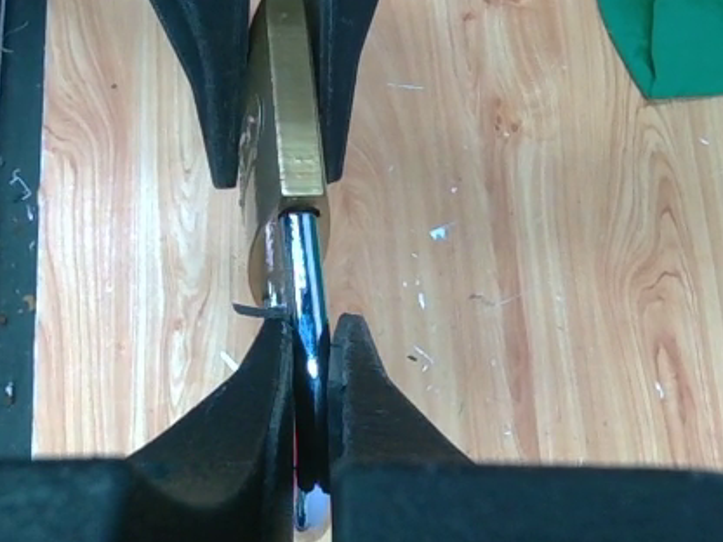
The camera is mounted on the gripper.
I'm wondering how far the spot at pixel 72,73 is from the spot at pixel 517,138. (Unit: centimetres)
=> I get 26.7 cm.
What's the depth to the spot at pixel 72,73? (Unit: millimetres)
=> 422 mm from the camera.
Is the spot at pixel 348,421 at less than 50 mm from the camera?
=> nope
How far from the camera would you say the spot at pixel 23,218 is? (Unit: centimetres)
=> The camera is 40.6 cm from the spot at pixel 23,218.
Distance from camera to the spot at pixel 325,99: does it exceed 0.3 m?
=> nope
